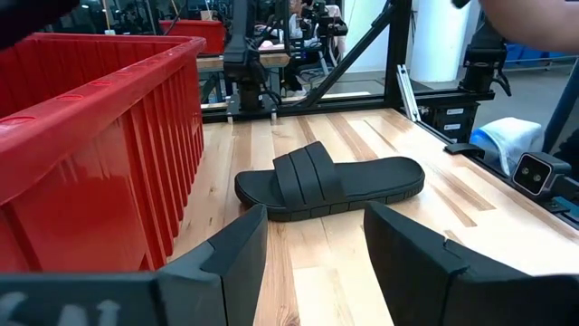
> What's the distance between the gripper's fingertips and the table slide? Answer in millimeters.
~258 mm.
